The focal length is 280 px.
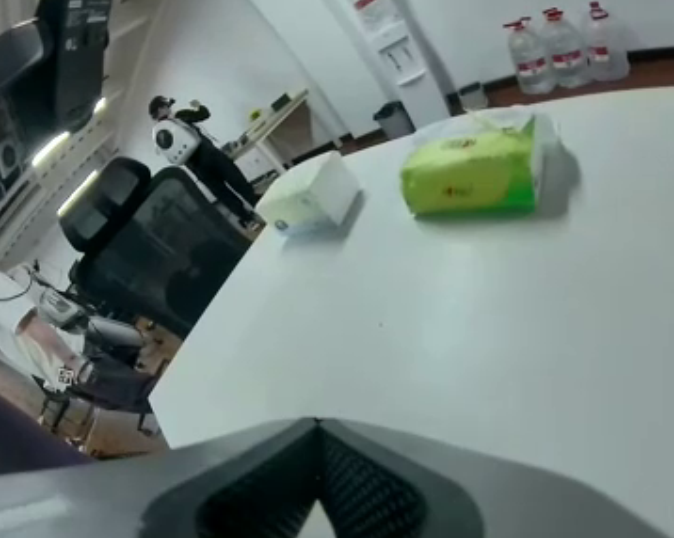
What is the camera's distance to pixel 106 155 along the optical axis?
4.558 meters

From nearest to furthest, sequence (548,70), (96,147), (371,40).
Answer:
(548,70) < (371,40) < (96,147)

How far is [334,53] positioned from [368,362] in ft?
9.221

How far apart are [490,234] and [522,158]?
73 millimetres

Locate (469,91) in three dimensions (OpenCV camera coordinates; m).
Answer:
(0.980, -1.319, 1.829)

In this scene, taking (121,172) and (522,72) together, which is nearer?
(121,172)

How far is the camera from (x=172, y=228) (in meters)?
0.889

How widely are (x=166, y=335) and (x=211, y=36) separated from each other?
3.450 metres

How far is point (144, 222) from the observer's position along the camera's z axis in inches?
32.84

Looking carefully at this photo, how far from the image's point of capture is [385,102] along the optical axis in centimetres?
239.9

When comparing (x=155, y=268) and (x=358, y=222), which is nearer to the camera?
(x=358, y=222)

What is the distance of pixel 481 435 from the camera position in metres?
0.150

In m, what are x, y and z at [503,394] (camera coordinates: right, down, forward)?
(0.108, 0.079, 0.159)

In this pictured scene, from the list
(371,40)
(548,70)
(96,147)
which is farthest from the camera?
(96,147)

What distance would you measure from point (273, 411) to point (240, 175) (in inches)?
119.14

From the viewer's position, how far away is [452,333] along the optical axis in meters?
0.209

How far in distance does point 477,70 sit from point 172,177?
7.677 feet

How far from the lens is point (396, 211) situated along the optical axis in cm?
35.9

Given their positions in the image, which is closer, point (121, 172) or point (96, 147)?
point (121, 172)

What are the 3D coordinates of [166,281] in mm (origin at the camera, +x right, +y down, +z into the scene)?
(-565, 36, 855)

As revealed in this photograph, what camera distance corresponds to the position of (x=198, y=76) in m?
3.108

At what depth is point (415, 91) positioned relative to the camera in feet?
6.550

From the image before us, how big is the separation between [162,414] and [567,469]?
483mm
